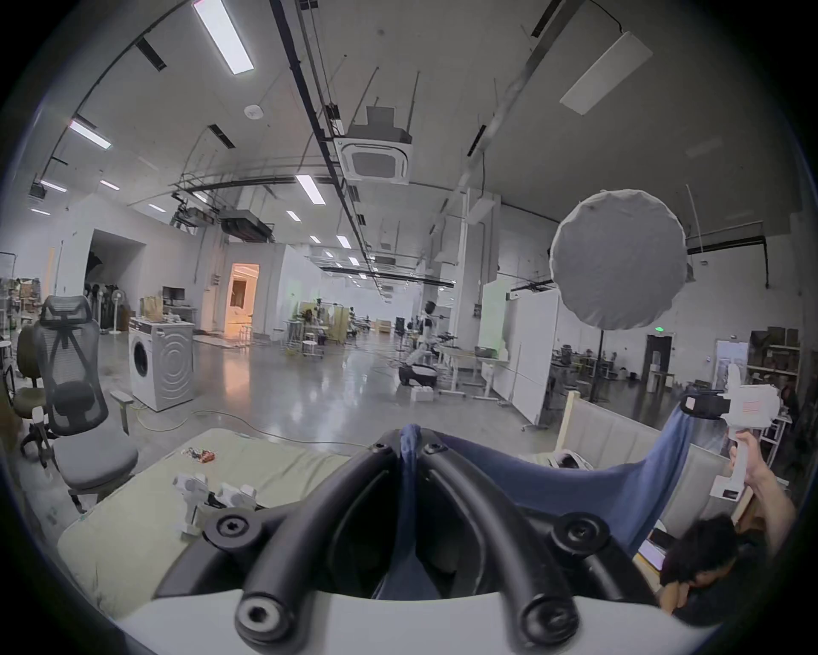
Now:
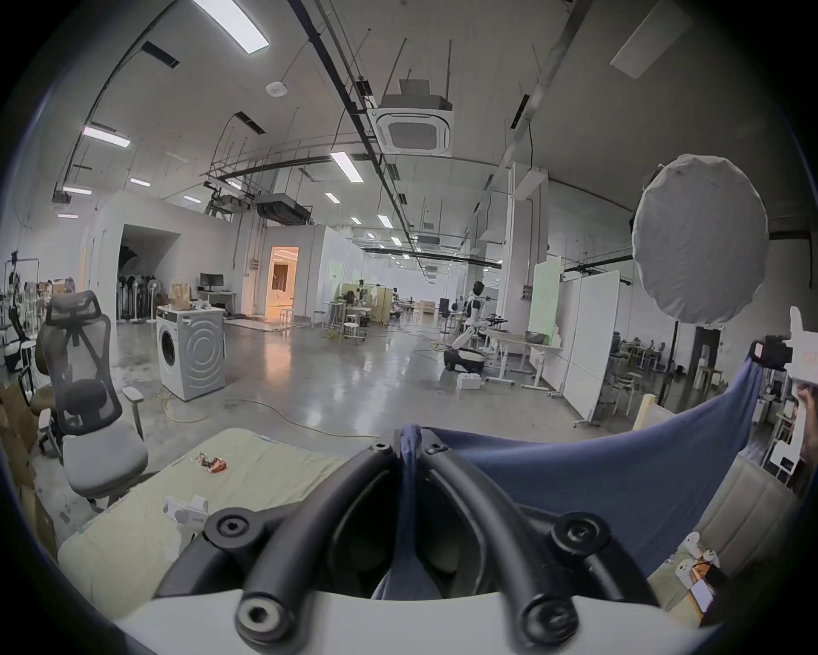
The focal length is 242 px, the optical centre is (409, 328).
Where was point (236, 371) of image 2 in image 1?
[200, 385]
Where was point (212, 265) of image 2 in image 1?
[174, 278]
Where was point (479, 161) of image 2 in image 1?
[436, 186]
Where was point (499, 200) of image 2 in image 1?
[453, 223]
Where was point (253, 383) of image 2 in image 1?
[217, 397]
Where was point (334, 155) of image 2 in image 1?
[299, 177]
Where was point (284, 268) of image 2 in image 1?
[242, 284]
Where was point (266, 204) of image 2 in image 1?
[230, 219]
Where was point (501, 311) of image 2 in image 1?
[453, 328]
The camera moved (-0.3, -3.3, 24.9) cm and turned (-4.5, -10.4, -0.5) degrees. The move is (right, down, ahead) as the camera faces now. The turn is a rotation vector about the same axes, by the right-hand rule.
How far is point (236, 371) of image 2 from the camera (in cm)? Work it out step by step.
Match in image 1: (200, 385)
Lens distortion: too large to triangulate
Depth by eye ~ 255.7 cm
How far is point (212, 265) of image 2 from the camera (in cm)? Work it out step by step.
Match in image 1: (174, 278)
Lens distortion: too large to triangulate
Depth by eye ~ 507.9 cm
